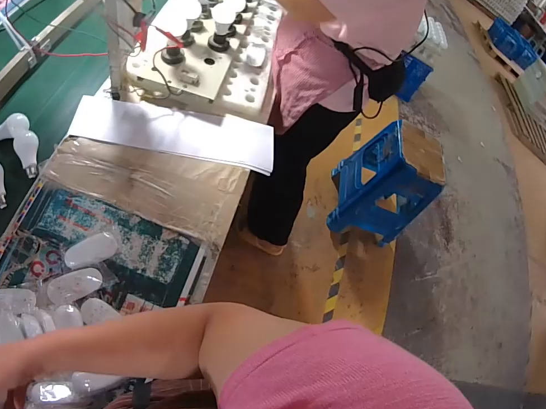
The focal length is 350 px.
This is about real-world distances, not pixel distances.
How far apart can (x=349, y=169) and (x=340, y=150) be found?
315 mm

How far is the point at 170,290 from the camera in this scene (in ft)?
2.003

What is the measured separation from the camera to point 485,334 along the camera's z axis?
5.887 ft

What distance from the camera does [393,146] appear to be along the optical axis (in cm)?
139.0

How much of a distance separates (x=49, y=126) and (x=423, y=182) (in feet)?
4.492

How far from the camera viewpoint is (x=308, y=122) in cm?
137.1

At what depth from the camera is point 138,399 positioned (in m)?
0.390

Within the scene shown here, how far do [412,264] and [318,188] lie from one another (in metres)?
0.696

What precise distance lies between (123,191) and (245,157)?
0.284 metres

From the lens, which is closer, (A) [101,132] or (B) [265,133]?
(A) [101,132]

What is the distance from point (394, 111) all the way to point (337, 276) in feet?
4.589

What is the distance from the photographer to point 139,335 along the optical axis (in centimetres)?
30.8

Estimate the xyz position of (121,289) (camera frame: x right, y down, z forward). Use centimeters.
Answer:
(-27.4, 15.9, 57.7)

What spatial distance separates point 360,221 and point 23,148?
1.440m

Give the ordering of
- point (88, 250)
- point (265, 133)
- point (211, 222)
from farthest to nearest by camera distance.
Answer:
point (265, 133), point (211, 222), point (88, 250)

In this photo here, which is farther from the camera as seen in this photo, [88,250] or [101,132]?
[101,132]

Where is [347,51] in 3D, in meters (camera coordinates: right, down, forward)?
(0.193, -0.365, 0.767)

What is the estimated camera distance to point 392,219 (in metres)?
1.663

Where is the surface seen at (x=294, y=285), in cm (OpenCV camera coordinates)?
(10.4, 36.1, 152.8)

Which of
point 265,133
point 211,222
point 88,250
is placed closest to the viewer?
point 88,250

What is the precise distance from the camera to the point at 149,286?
598mm

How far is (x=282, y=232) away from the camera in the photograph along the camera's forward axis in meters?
1.484
